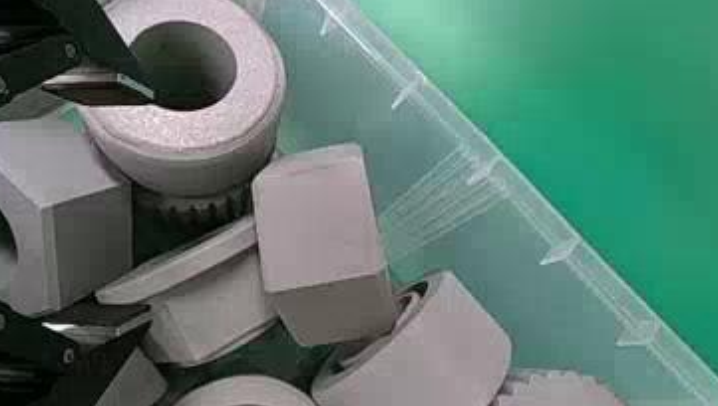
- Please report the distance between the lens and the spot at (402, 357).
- 19.1 cm.
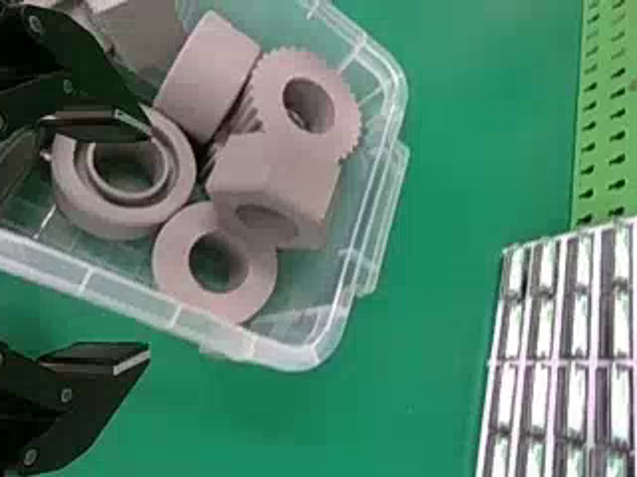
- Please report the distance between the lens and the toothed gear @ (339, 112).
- 37.5 cm.
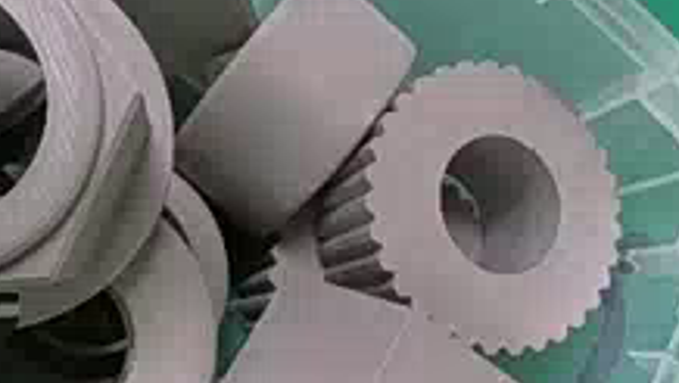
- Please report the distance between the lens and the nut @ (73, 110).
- 13.2 cm.
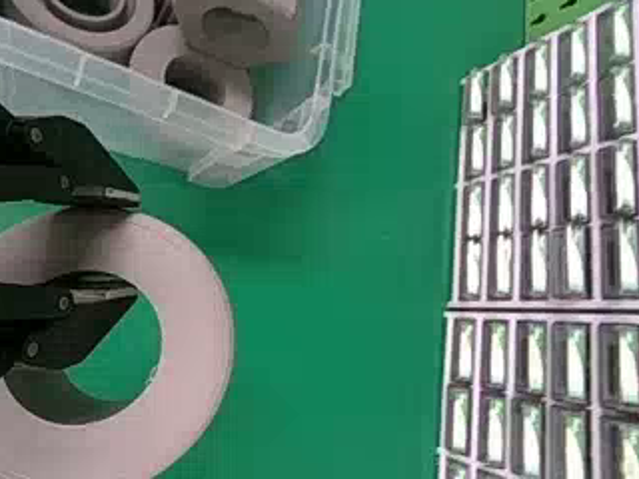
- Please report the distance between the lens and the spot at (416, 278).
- 53.1 cm.
